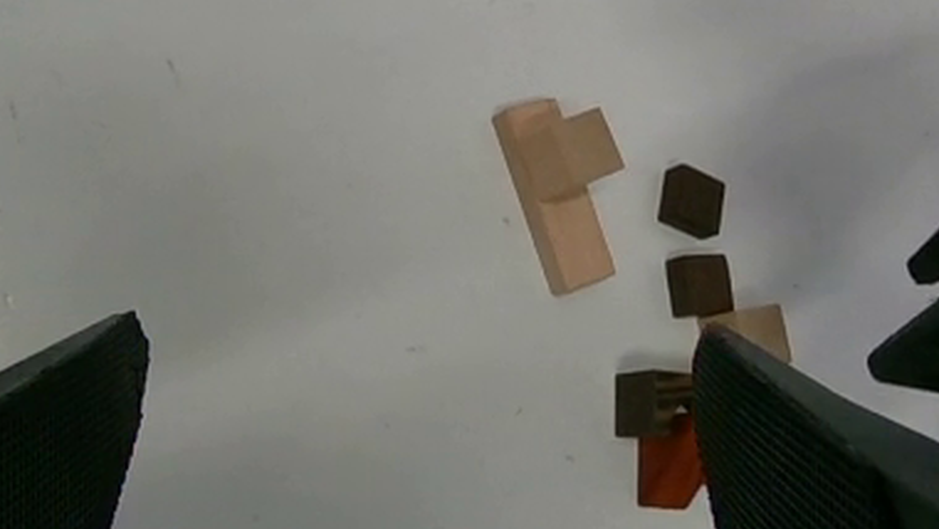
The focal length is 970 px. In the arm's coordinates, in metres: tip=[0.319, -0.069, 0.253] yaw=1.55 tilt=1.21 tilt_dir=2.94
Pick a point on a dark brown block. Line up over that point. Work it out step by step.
Dark brown block: at (693, 196)
Going straight down, the gripper lands at: (150, 432)
Offset right in the image ≈ 0.253 m
Offset up in the image ≈ 0.128 m
Image right, in the arm's axes = (cos(yaw), sin(yaw)) = (cos(1.55), sin(1.55)) = (0.021, 1.000)
Image up, in the arm's axes = (-sin(yaw), cos(yaw)) = (-1.000, 0.021)
Move = offset right × image right + offset up × image up = 0.253 × (0.021, 1.000) + 0.128 × (-1.000, 0.021) = (-0.123, 0.256) m
New position = tip + move = (0.319, -0.069) + (-0.123, 0.256) = (0.196, 0.187) m
Length of the move = √((-0.123)² + 0.256²) = 0.284 m
Lined up before the move (within 0.02 m)? 0.284 ≥ 0.02, so no
